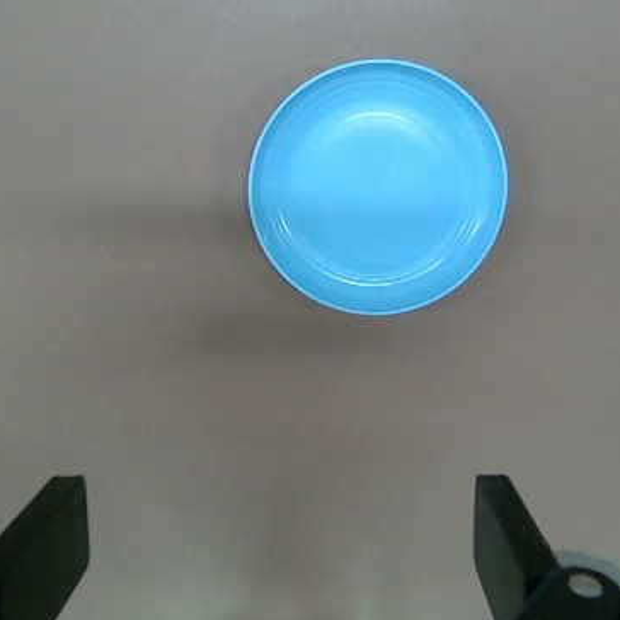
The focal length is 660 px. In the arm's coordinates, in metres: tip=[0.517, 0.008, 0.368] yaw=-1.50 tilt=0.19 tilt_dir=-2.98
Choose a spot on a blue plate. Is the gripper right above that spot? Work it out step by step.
Blue plate: at (377, 167)
Going straight down, the gripper lands at: (301, 188)
Offset right in the picture ≈ 0.059 m
Offset up in the picture ≈ 0.015 m
Picture right, in the arm's axes = (cos(yaw), sin(yaw)) = (cos(-1.50), sin(-1.50)) = (0.071, -0.997)
Picture up, in the arm's axes = (-sin(yaw), cos(yaw)) = (0.997, 0.071)
Move = offset right * picture right + offset up * picture up = 0.059 * (0.071, -0.997) + 0.015 * (0.997, 0.071) = (0.019, -0.058) m
New position = tip + move = (0.517, 0.008) + (0.019, -0.058) = (0.536, -0.050) m
Length of the move = sqrt(0.019^2 + (-0.058)^2) = 0.061 m
Lined up (within 0.02 m)? 0.061 >= 0.02, so no
